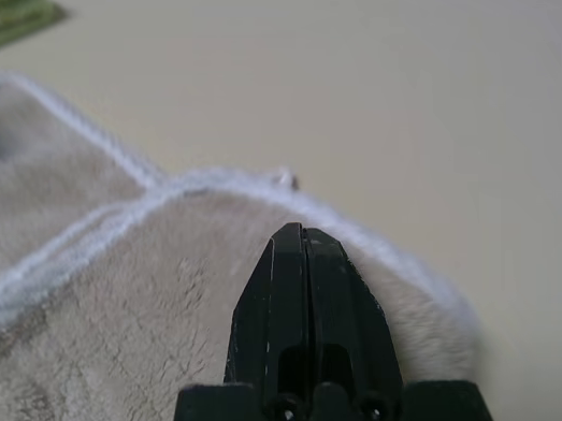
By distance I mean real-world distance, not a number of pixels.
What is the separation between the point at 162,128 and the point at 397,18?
0.196 m

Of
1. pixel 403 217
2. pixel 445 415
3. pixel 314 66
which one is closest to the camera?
pixel 445 415

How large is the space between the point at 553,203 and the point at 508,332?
71 millimetres

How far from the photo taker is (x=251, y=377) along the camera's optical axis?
0.237ft

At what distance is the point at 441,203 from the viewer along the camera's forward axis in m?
0.194

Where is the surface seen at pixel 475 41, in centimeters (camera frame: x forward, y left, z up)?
(28.7, -13.0, 11.3)

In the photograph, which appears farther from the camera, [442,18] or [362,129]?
[442,18]

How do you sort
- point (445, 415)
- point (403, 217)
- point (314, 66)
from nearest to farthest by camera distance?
point (445, 415)
point (403, 217)
point (314, 66)

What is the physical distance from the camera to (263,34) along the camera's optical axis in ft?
1.049

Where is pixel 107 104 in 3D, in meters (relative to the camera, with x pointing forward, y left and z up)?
(0.271, 0.115, 0.070)

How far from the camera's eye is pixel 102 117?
26.1cm

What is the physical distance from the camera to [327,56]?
0.951 feet

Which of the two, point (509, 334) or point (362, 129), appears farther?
point (362, 129)

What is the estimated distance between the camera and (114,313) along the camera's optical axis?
0.451 ft

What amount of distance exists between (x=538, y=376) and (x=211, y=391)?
4.90 inches

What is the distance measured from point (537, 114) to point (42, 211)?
26.0 centimetres

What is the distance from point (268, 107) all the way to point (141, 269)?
141 mm

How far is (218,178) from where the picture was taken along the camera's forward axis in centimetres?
16.7

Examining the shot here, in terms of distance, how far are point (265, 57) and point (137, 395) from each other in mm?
241

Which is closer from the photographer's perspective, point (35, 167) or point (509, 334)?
point (509, 334)

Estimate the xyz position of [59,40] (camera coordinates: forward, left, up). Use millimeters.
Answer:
(349, 191, 147)

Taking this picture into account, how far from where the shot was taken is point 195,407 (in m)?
0.062

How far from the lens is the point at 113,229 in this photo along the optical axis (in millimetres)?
162
